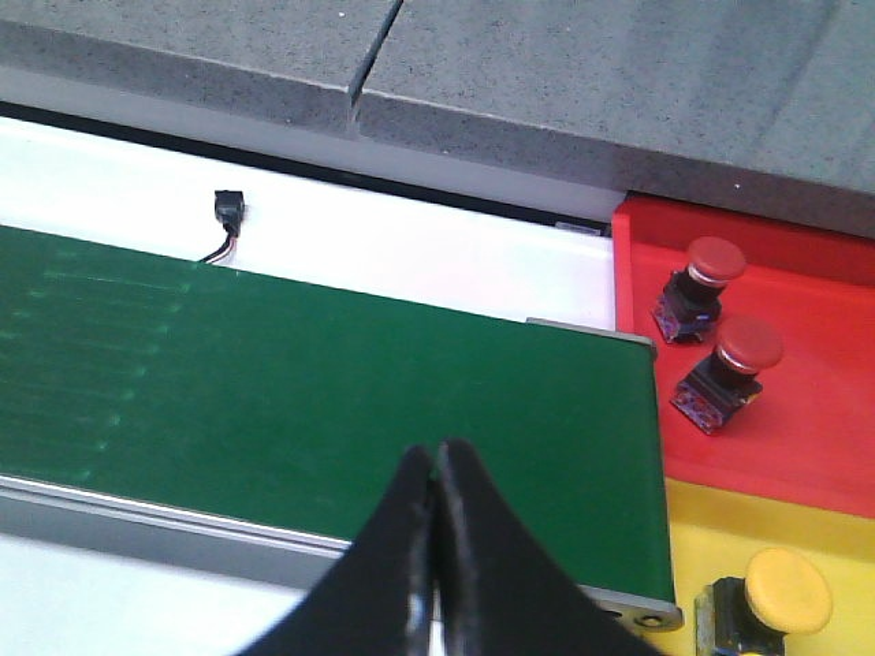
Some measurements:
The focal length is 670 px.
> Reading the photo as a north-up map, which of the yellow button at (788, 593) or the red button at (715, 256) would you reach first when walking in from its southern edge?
the yellow button
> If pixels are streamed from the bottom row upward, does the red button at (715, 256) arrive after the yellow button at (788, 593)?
yes
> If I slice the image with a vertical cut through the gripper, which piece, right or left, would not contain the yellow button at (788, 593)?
left
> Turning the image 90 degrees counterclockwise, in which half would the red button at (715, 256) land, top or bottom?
top
